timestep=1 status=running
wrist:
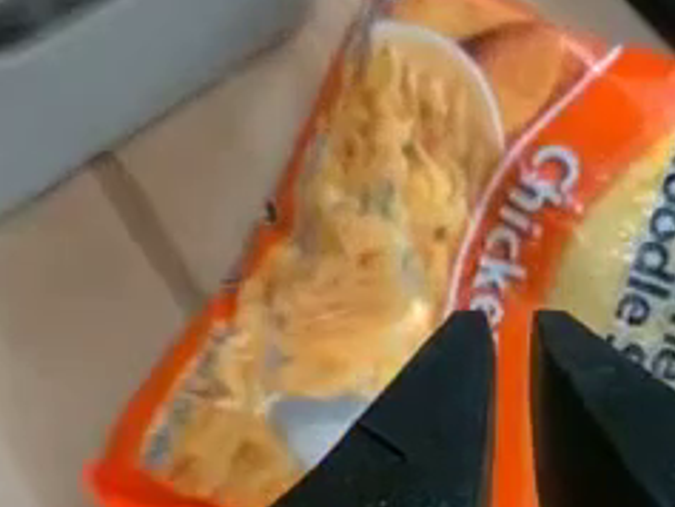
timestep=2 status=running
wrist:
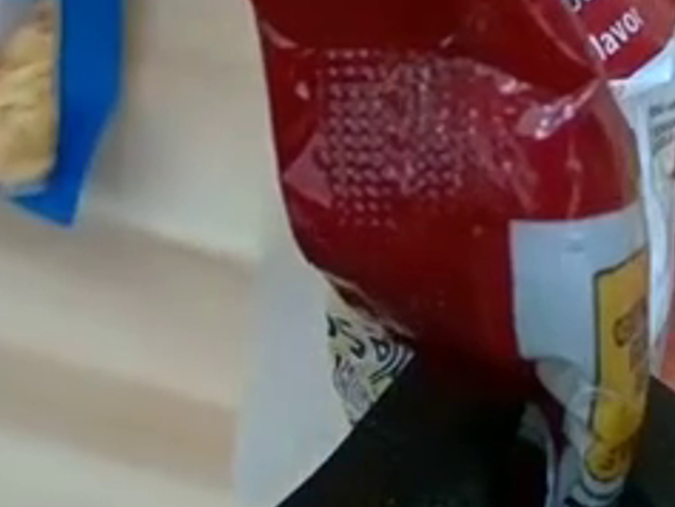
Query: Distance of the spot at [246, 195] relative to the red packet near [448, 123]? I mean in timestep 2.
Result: 6.4 inches
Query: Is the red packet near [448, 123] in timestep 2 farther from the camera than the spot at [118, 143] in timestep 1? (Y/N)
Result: N
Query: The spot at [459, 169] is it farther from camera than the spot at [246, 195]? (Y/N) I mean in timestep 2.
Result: N
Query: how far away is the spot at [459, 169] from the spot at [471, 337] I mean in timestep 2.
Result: 0.5 inches
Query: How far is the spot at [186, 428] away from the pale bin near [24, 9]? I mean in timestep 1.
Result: 3.2 inches
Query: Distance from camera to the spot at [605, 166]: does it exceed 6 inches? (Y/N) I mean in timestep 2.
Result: N
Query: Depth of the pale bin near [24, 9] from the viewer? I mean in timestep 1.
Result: 6.8 inches
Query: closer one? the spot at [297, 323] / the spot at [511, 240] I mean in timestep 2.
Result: the spot at [511, 240]
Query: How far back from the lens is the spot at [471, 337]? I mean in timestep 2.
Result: 2.9 inches
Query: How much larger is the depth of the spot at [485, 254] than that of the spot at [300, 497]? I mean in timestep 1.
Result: 4.3 inches
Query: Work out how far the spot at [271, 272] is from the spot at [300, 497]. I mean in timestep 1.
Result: 4.7 inches
